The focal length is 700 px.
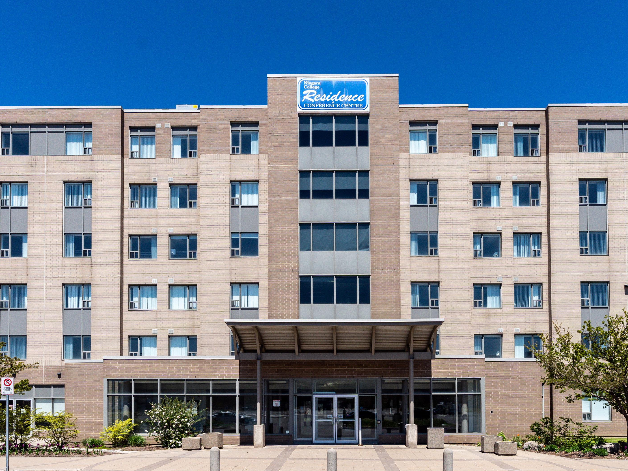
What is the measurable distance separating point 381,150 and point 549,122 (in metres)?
9.01

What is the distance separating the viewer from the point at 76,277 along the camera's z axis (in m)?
36.6

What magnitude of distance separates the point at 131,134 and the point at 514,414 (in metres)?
24.0

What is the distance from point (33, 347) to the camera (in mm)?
36431

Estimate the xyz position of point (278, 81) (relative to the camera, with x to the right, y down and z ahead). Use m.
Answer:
(-1.81, -7.96, 36.04)

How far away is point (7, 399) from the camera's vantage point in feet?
74.8

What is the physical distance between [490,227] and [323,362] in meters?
11.5

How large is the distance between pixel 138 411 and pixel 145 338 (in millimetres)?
5029

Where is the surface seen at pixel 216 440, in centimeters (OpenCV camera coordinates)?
(-401, 850, 2948)

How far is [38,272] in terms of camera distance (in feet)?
120

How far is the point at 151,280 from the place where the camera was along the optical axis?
3674 centimetres

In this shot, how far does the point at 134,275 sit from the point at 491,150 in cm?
1985

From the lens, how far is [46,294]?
36.6m

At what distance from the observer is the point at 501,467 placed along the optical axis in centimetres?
2413

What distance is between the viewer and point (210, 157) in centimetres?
3673

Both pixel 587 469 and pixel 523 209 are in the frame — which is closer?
pixel 587 469

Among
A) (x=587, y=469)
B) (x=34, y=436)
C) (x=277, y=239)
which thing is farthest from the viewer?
(x=277, y=239)

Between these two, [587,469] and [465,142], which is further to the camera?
[465,142]

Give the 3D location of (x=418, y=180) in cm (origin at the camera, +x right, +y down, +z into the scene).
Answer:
(545, -290, 3646)

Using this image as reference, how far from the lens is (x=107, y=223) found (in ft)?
120

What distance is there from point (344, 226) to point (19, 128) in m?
17.8

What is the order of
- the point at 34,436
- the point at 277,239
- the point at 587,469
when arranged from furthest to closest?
the point at 277,239 → the point at 34,436 → the point at 587,469
